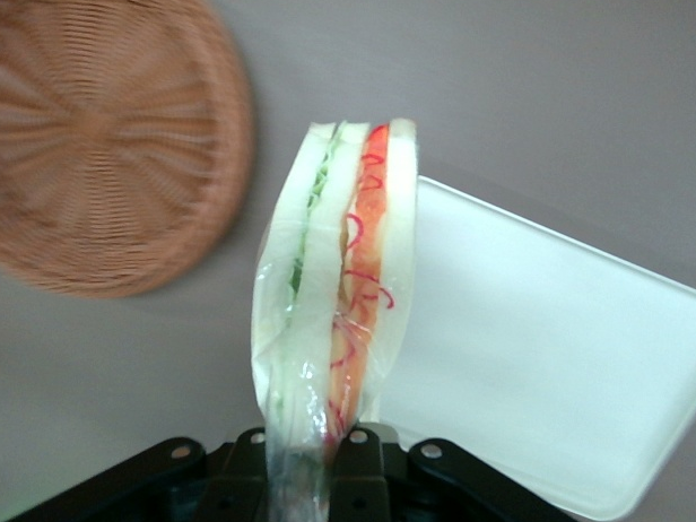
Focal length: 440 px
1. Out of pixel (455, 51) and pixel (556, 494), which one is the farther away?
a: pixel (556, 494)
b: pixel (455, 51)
a
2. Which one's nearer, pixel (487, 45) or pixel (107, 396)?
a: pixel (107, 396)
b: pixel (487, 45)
b
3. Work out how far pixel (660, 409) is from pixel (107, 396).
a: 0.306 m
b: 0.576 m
b
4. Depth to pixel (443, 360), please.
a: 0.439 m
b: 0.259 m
a
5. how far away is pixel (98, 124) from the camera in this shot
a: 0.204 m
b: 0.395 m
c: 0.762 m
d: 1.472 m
b
